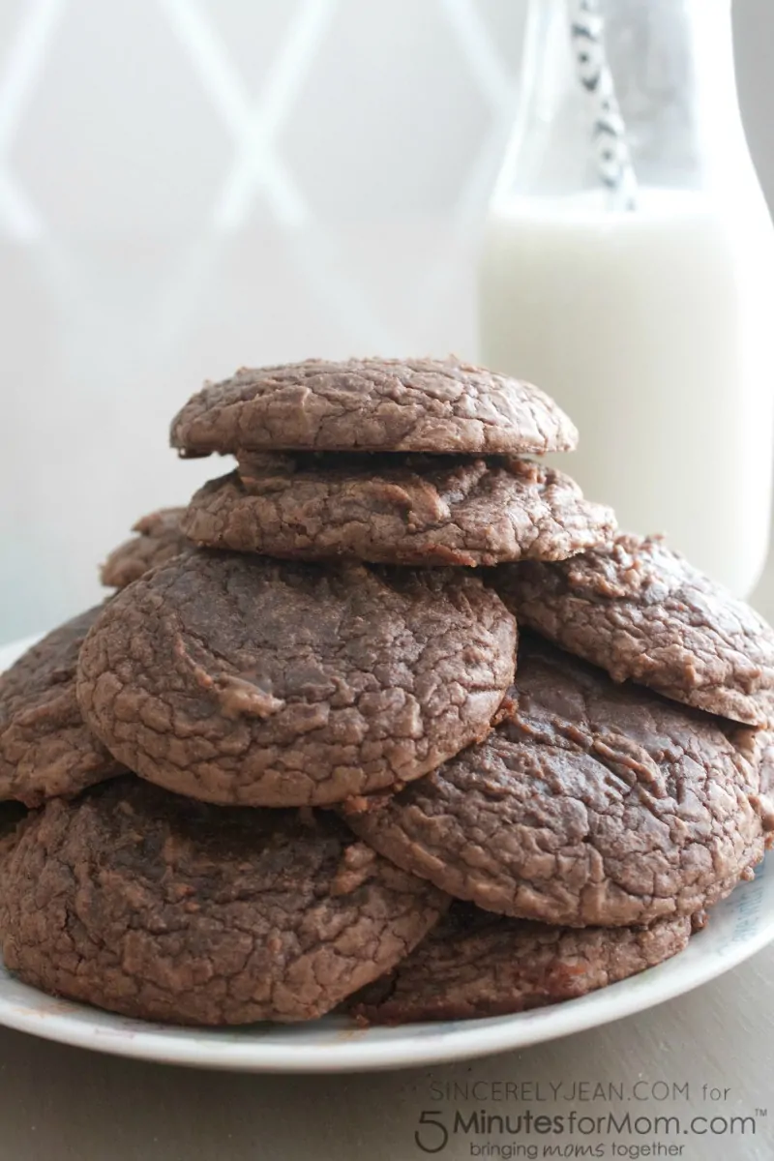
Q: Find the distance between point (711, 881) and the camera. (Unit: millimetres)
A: 315 millimetres
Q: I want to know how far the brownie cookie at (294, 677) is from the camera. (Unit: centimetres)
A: 30.6 centimetres
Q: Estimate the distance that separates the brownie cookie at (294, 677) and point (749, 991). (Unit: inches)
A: 4.1 inches
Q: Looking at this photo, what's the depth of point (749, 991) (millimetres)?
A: 338 millimetres
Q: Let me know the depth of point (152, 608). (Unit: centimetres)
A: 32.5 centimetres
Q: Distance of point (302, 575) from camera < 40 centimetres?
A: yep
